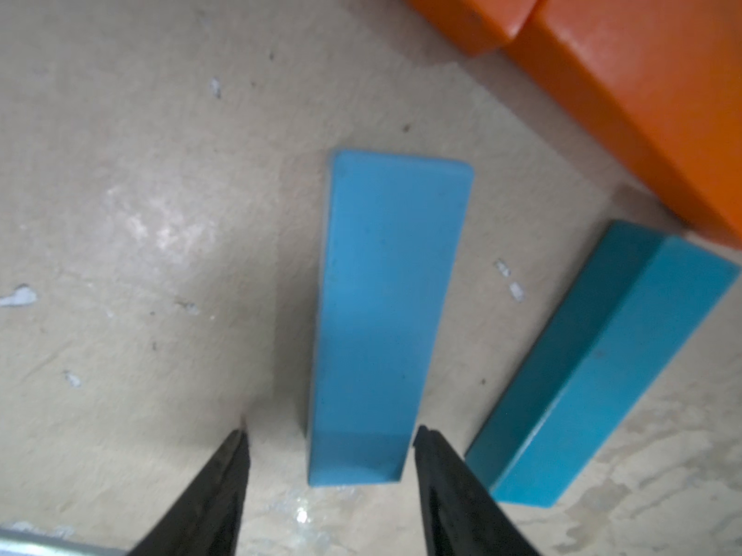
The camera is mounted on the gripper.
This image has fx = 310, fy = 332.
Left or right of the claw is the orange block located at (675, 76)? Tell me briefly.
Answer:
Confirmed: right.
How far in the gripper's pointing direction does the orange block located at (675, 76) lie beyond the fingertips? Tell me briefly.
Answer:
Approx. 0.3 in.
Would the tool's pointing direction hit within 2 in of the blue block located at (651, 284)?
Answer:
No.
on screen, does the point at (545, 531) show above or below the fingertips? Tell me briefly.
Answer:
In the image, the point at (545, 531) is below the fingertips.
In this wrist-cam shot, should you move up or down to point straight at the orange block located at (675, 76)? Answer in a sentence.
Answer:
Head up to aim at the orange block located at (675, 76).
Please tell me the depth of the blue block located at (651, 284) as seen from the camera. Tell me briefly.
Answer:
Depth: 3.0 in.
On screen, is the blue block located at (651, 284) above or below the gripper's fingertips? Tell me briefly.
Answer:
In the image, the blue block located at (651, 284) is above the gripper's fingertips.
